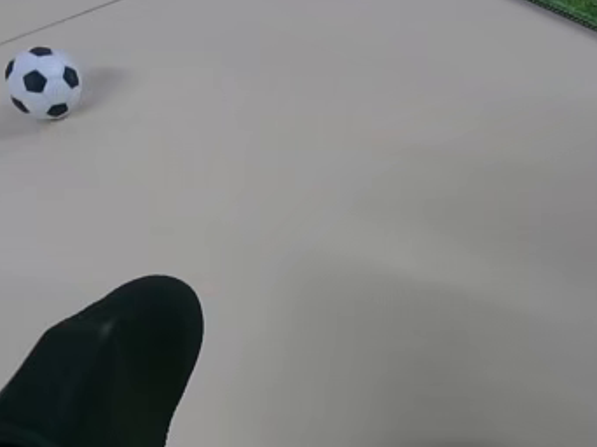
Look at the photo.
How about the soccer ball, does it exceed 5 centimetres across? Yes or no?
No
